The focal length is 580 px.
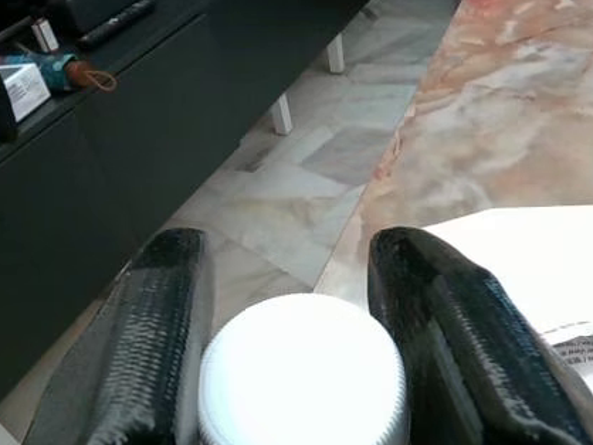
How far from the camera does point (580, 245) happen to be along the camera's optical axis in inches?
9.40

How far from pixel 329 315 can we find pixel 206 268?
0.060ft

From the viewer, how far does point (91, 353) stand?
0.063 meters

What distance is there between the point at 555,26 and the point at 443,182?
19.0 centimetres

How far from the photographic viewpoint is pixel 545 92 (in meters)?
0.352

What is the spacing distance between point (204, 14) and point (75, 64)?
30.6 cm

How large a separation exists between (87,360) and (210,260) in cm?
2.8

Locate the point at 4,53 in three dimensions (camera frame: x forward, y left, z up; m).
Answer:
(0.979, 0.524, 0.306)

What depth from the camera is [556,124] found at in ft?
1.069

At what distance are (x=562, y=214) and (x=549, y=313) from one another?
69 mm

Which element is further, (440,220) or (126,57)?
(126,57)

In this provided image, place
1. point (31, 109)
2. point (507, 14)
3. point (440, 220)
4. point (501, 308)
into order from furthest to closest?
1. point (31, 109)
2. point (507, 14)
3. point (440, 220)
4. point (501, 308)

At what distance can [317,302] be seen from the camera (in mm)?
82

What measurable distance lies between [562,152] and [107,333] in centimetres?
29.4

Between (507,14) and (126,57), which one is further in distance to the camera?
(126,57)

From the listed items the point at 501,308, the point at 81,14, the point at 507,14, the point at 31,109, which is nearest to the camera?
the point at 501,308

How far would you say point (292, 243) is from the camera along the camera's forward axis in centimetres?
133.2

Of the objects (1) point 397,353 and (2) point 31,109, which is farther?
(2) point 31,109

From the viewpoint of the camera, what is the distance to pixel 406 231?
0.092 meters

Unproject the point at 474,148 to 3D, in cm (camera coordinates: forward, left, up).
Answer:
(32.5, -9.8, 4.2)

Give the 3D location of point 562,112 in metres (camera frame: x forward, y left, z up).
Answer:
(0.333, -0.149, 0.062)

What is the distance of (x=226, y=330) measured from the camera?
7.9 centimetres

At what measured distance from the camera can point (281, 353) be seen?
0.076 meters
